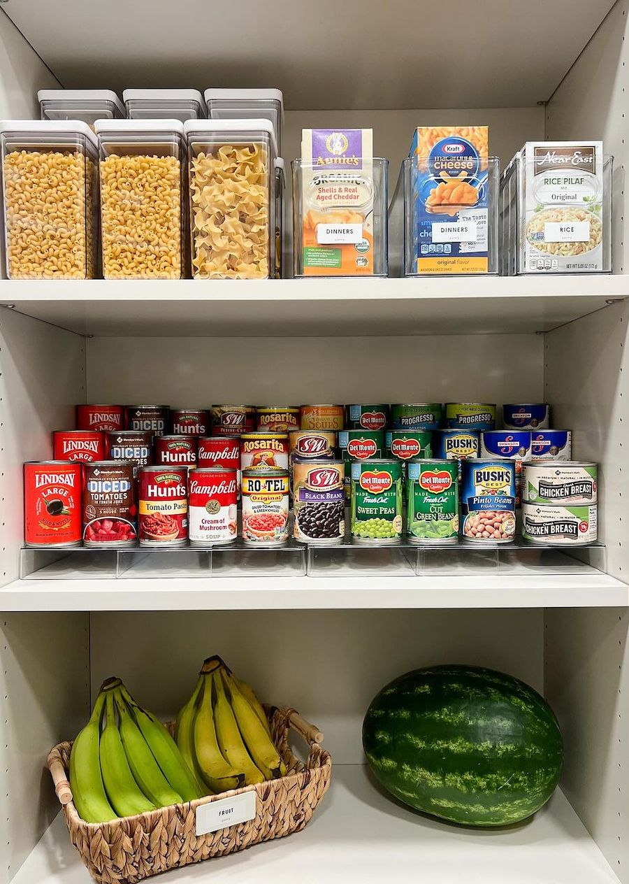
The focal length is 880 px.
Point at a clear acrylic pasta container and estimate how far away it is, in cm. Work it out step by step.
Location: (231, 199)
Opposite edges: (228, 119), (233, 278)
Span in pixels = sqrt((233 - 228)^2 + (278 - 119)^2) = 159 px
Actual span ≈ 19.6 cm
Depth = focal length * actual span / span in pixels = 880 * 19.6 / 159 = 108.5 cm
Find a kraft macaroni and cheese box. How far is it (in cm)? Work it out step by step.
Location: (450, 200)
Opposite edges: (450, 127), (450, 272)
Span in pixels = 272 - 127 = 145 px
Actual span ≈ 17.9 cm
Depth = focal length * actual span / span in pixels = 880 * 17.9 / 145 = 108.6 cm
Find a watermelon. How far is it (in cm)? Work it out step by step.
Location: (465, 745)
Opposite edges: (364, 720), (560, 770)
Span in pixels = sqrt((560 - 364)^2 + (770 - 720)^2) = 202 px
Actual span ≈ 27.2 cm
Depth = focal length * actual span / span in pixels = 880 * 27.2 / 202 = 118.5 cm
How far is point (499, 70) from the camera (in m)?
1.252
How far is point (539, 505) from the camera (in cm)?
113.0
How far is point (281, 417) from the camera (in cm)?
123.6
